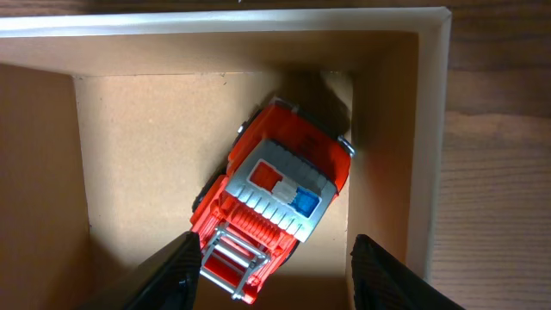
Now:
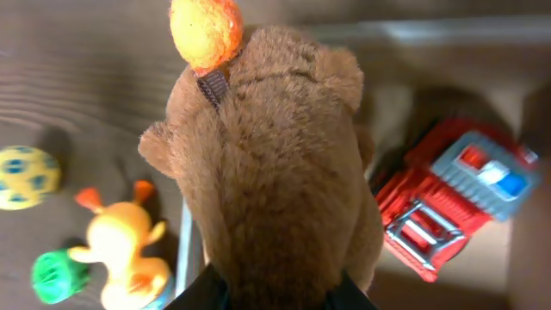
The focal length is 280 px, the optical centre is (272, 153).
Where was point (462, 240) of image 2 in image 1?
[278, 258]
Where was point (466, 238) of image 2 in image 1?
[280, 255]
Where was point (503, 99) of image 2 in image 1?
[336, 80]
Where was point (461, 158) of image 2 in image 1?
[253, 175]
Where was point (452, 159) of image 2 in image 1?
[245, 177]
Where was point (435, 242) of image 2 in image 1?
[247, 265]
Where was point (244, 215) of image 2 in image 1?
moved
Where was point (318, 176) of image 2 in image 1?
moved
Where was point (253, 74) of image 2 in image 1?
out of view
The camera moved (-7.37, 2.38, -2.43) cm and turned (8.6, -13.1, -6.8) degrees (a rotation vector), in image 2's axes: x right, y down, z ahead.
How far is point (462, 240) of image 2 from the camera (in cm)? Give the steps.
Same point in image 1: (278, 258)
Lens distortion: small
Corrected for the turn = (278, 258) rotated by (-8.6, 13.1, 6.8) degrees = (330, 317)
Disparity in x = 330 - 462 = -132 px
Pixels from centre = 330 - 272 = 58 px
Depth = (focal length * move right - pixels from centre * move ahead) / disparity = (280 * (-7.37) - 58 * (-2.43)) / (-132) = (-2063.6 - (-140.94)) / (-132) = -1922.66 / (-132) = 14.6 cm
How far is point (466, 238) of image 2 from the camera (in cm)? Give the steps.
Same point in image 1: (280, 255)
Lens distortion: small
Corrected for the turn = (280, 255) rotated by (-8.6, 13.1, 6.8) degrees = (332, 314)
Disparity in x = 332 - 466 = -134 px
Pixels from centre = 332 - 272 = 60 px
Depth = (focal length * move right - pixels from centre * move ahead) / disparity = (280 * (-7.37) - 60 * (-2.43)) / (-134) = (-2063.6 - (-145.8)) / (-134) = -1917.8 / (-134) = 14.3 cm
